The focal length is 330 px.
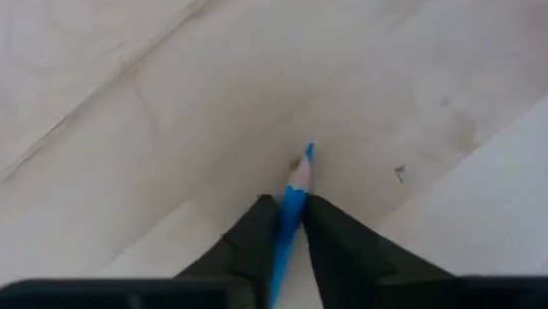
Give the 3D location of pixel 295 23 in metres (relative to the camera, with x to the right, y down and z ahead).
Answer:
(0.006, -0.038, 0.095)

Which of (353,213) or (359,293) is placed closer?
(359,293)

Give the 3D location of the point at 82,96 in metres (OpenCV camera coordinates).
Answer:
(-0.059, -0.018, 0.097)

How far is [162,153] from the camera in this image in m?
0.10

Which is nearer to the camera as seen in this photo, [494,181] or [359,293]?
[359,293]

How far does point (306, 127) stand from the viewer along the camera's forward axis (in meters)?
0.10

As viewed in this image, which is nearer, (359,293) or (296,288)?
(359,293)

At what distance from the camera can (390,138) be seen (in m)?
0.10

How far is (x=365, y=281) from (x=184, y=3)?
0.285 ft

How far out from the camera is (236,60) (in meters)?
0.10

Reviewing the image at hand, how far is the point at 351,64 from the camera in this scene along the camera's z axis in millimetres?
97

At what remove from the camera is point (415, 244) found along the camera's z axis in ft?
0.34

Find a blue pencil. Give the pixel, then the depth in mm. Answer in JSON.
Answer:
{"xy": [291, 198], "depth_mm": 100}

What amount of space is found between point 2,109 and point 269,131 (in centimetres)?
8.3

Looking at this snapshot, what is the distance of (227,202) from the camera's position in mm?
103

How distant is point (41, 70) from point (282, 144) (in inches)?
3.01

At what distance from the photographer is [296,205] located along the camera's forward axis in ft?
0.33

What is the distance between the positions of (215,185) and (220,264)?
1.67 inches
